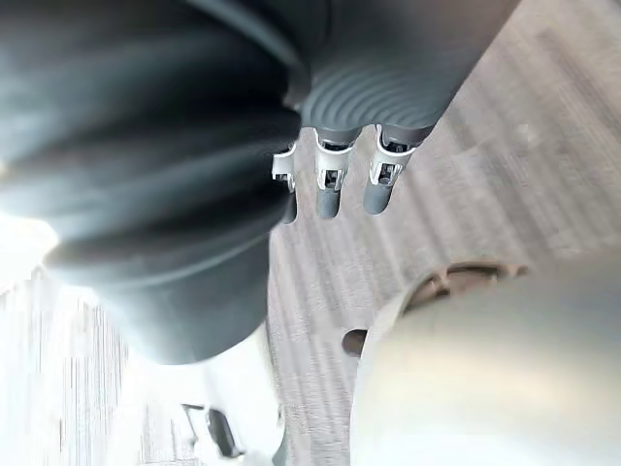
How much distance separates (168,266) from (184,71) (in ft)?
0.105

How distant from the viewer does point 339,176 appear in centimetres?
16.1

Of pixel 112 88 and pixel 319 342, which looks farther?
pixel 319 342

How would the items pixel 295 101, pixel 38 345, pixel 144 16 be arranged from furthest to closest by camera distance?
pixel 38 345 → pixel 295 101 → pixel 144 16

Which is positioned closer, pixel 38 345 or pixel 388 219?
pixel 388 219

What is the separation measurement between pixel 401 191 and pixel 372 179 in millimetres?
522

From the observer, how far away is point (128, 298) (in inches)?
2.18

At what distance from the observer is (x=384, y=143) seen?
0.128m

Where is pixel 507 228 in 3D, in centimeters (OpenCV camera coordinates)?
(37.4, -3.3, 53.8)

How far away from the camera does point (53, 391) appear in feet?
3.634

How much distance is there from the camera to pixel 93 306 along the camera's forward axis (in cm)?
108.4

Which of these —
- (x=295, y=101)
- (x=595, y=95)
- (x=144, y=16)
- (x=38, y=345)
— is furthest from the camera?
(x=38, y=345)

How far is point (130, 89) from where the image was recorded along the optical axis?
0.040 metres

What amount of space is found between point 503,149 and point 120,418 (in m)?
1.219

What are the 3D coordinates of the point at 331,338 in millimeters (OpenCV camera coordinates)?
(57, 192, 611)

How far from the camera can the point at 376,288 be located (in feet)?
2.067

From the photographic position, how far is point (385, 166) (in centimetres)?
14.7

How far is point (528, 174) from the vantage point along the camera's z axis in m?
0.540

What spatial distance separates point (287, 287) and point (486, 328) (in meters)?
0.630

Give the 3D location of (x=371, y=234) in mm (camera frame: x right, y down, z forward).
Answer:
(151, -26, 658)

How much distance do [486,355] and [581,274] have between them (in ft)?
0.129

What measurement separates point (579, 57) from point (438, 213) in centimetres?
38.1
